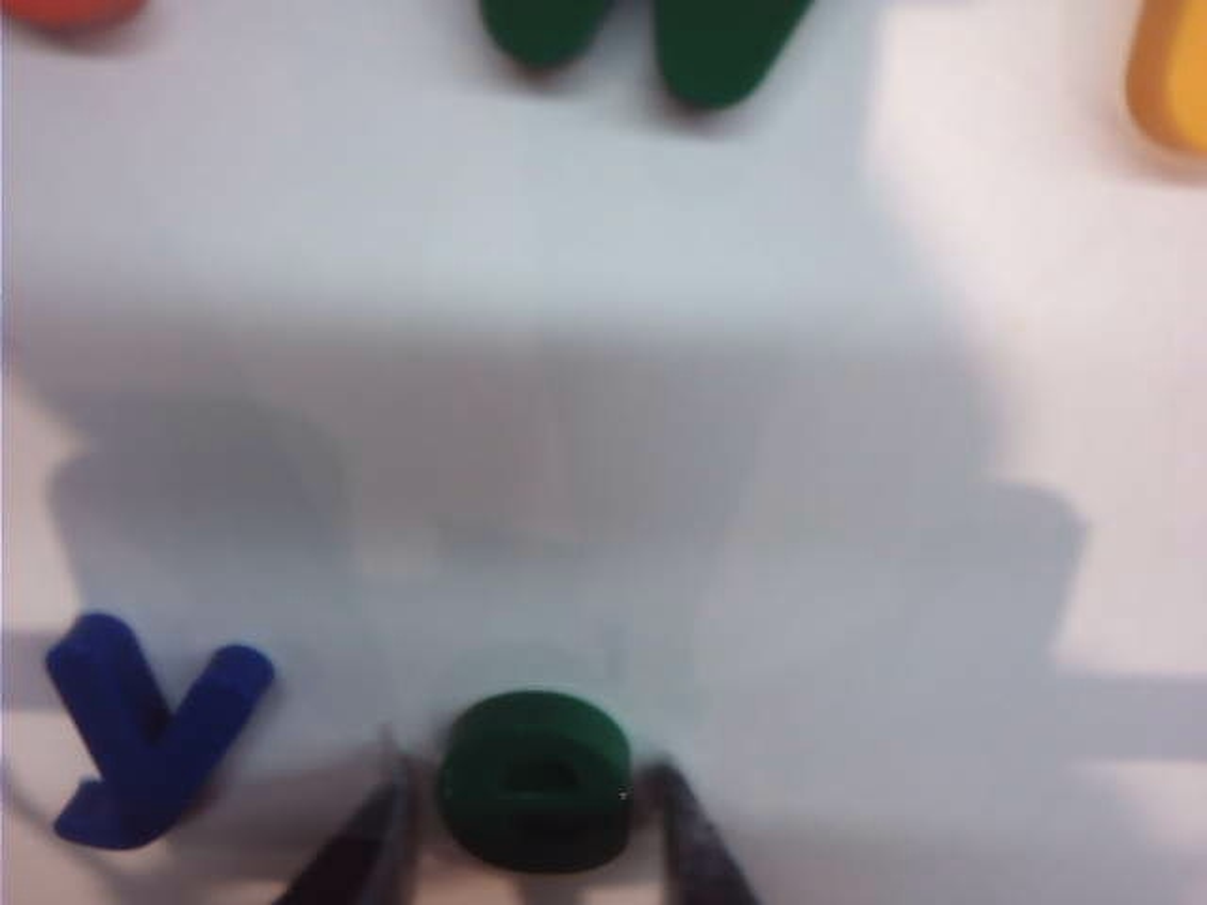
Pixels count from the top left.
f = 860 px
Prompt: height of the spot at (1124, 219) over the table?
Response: 0.00 metres.

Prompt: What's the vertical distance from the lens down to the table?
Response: 0.07 metres.

